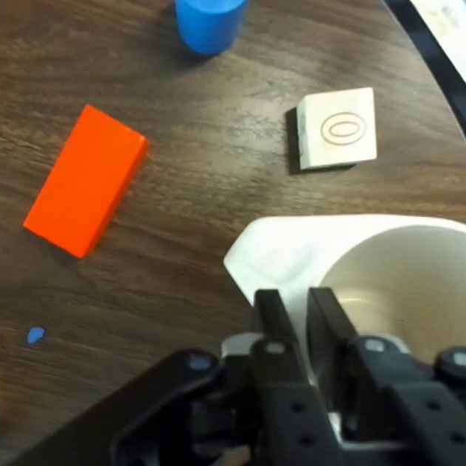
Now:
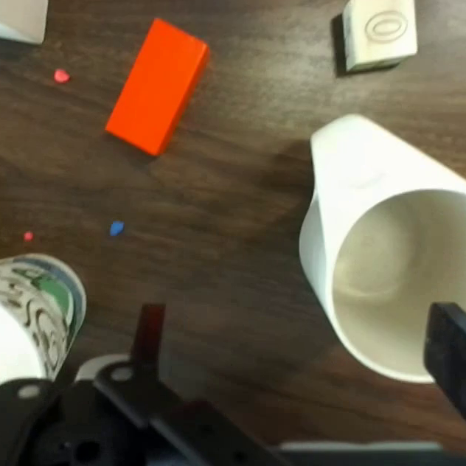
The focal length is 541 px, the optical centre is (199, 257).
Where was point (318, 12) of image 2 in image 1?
[271, 104]
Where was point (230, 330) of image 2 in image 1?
hidden
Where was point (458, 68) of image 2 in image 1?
[419, 172]
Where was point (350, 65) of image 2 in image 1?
[304, 164]
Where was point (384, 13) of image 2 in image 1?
[341, 114]
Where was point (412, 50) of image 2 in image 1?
[371, 155]
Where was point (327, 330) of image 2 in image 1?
hidden
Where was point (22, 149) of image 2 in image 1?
out of view
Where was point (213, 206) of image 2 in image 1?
[150, 312]
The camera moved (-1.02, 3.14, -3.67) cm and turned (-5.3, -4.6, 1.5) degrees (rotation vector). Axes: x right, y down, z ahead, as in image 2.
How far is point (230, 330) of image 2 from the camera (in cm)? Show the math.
Match in image 1: hidden, so can't triangulate
Depth by eye ≈ 32.1 cm
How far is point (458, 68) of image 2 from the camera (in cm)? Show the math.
Match in image 1: (419, 172)
Lens distortion: small
With the camera's turn undone = (419, 172) rotated by (5.3, 4.6, -1.5) degrees = (473, 109)
Parallax in y = 109 − 68 = 41 px
Pixels from centre = 109 − 257 = -148 px
Depth = (focal length × move down − pixels from centre × move ahead) ÷ parallax = (541 × 3.14 − (-148) × (-3.67)) ÷ 41 = (1698.74 − 543.16) ÷ 41 = 1155.58 ÷ 41 = 28.2 cm
